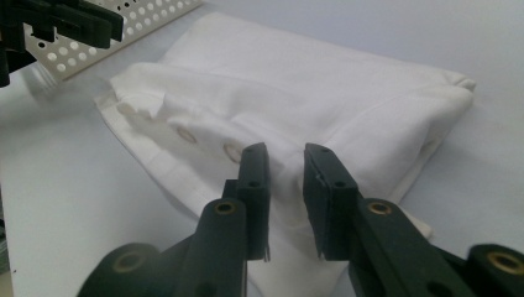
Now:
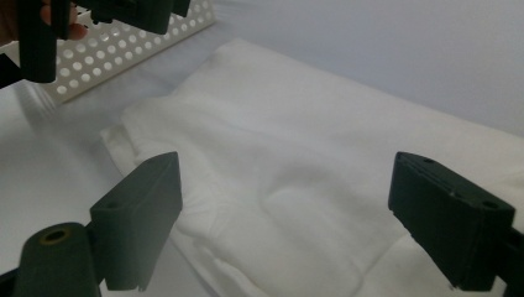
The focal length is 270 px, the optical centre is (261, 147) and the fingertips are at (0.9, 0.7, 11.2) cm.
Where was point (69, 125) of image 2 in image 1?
[69, 96]
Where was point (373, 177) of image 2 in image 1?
[312, 100]
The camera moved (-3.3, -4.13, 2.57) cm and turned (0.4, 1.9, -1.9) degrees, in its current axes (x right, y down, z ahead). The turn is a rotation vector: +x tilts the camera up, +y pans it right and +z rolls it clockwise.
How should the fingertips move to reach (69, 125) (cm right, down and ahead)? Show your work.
Match in image 1: (69, 96)
Lens distortion: small
Without the rotation = (69, 96) rotated by (-0.4, -1.9, 1.9) degrees = (57, 90)
Disparity in y = 90 - 125 = -35 px
Pixels from centre = 90 - 147 = -57 px
Depth = (focal length · move down - pixels from centre · move ahead) / disparity = (270 · (-4.13) - (-57) · 2.57) / (-35) = (-1115.1 - (-146.49)) / (-35) = -968.61 / (-35) = 27.7 cm
Right of the camera ≈ -19.9 cm
Down from the camera ≈ -2.3 cm
From the fingertips = (right, down, depth) - fingertips = (-19.9, -2.3, 27.7) - (0.9, 0.7, 11.2) = (-20.8, -3.0, 16.5) cm
Is that point where the fingertips would close? no
